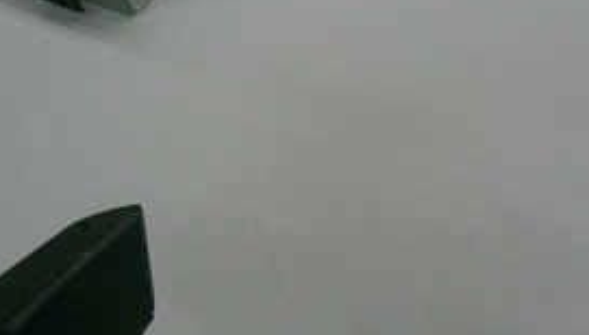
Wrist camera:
Guess how far point (335, 70) is from the lens.
A: 10.7 centimetres B: 44.9 centimetres C: 21.9 centimetres
Answer: C
How far is point (261, 222) from point (235, 127)?
A: 4.8 centimetres B: 1.1 centimetres C: 10.0 centimetres D: 2.3 centimetres
Answer: A
distance from camera to point (261, 222)?
A: 18.2 centimetres B: 9.3 centimetres
Answer: A
Give me the direct distance from point (385, 22) to point (103, 27).
A: 14.2 centimetres B: 7.2 centimetres C: 3.7 centimetres
Answer: A
how far away is point (303, 116) from the camera in this shot
A: 20.7 centimetres B: 32.1 centimetres
Answer: A
